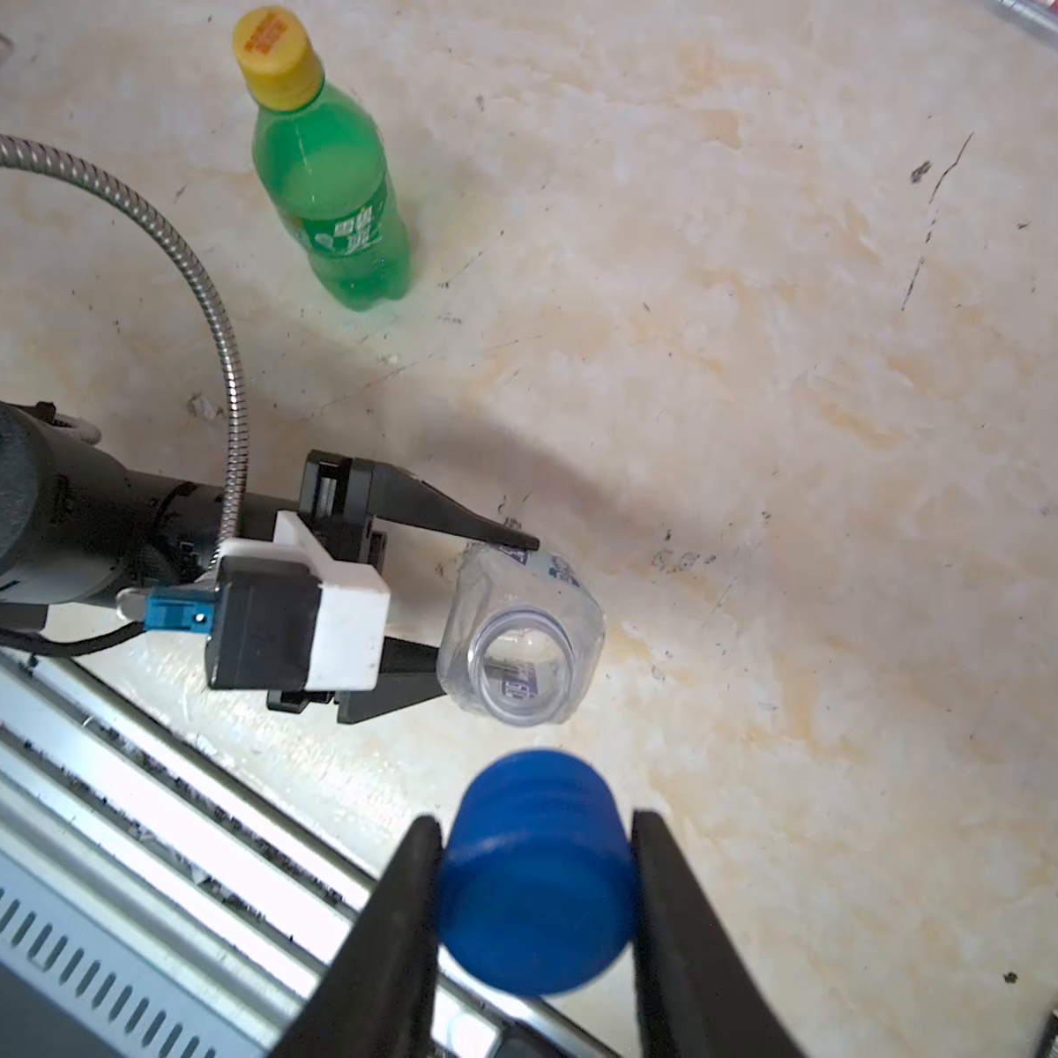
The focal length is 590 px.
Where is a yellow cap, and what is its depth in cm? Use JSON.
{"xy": [271, 38], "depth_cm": 23.7}
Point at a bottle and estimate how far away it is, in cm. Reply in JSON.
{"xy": [317, 152], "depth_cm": 27.3}
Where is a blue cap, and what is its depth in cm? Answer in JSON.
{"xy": [535, 875], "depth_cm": 8.1}
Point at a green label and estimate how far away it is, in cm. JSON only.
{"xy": [341, 236], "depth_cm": 30.8}
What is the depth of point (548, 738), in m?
0.351
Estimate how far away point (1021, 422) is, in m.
0.398
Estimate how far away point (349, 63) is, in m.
0.419
